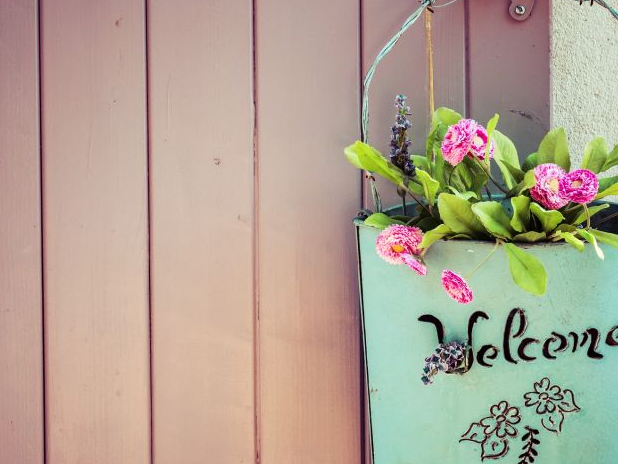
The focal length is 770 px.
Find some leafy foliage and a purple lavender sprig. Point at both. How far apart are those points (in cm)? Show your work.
Leafy foliage: pixel (512, 198), depth ≈ 52.5 cm
Purple lavender sprig: pixel (401, 138), depth ≈ 54.9 cm
Gap in the image plane ≈ 8.6 cm
Depth gap = 54.9 - 52.5 = 2.4 cm
Total distance = √(gap in the image plane² + depth gap²) = √(8.6² + 2.4²) = 8.9 cm
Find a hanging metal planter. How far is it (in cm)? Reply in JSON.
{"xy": [519, 385], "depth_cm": 56.8}
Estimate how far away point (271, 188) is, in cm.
64.1
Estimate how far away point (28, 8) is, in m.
0.65
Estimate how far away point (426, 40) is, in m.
0.64
